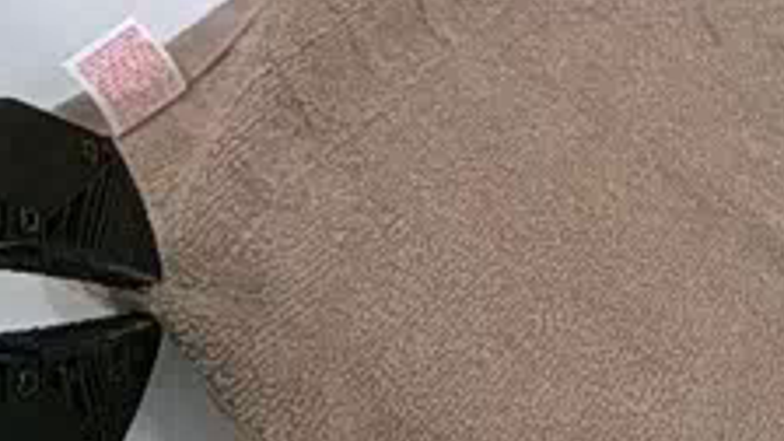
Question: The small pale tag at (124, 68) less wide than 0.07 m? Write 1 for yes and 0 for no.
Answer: 1

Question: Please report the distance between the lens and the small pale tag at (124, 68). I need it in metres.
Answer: 0.240 m

